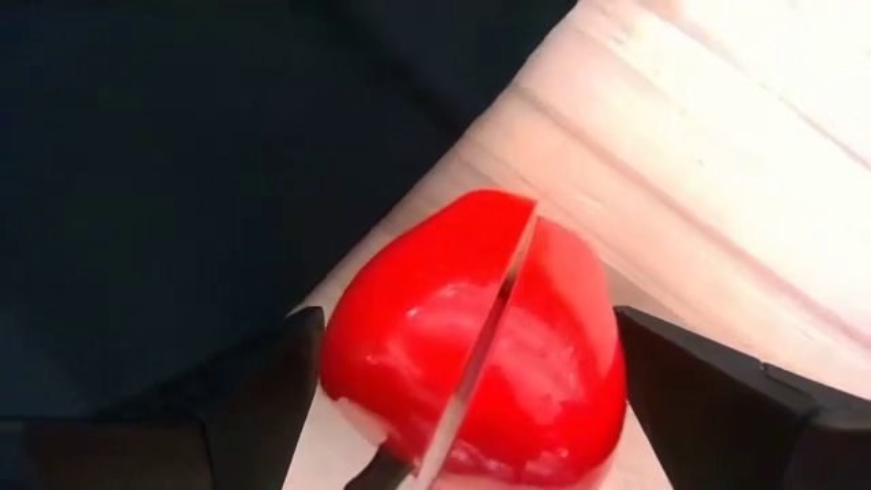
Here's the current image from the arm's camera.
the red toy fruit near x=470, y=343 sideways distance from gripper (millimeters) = left 4
